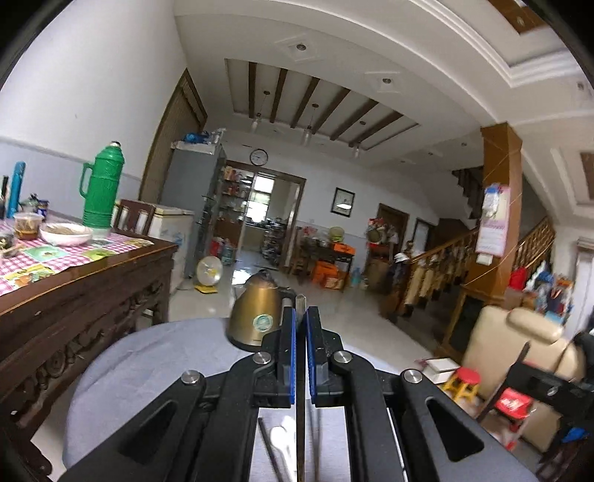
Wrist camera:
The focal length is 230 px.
[request] Tell me the distance from the camera to pixel 414,225. Answer in cm.
[reply] 537 cm
[request] Which is further off, pixel 356,106 or pixel 485,235?
[reply] pixel 356,106
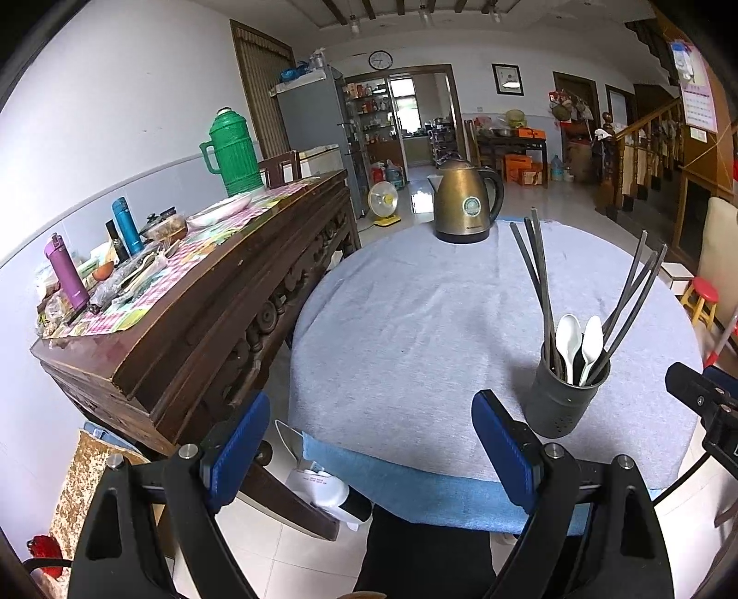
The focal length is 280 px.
[request] Tell me the distance from the camera to pixel 592,224. Answer in cm.
[reply] 211 cm
[request] Which is further off, pixel 521,197 or pixel 240,290?
[reply] pixel 521,197
